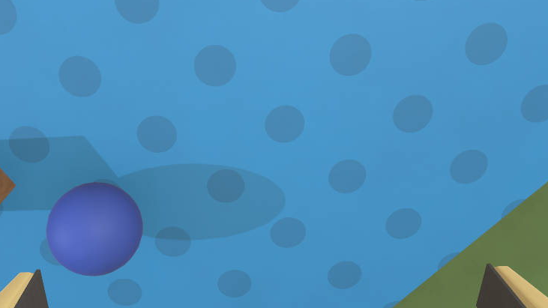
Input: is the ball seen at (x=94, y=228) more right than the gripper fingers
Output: No.
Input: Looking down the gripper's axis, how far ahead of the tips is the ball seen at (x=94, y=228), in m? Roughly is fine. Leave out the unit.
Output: 0.09
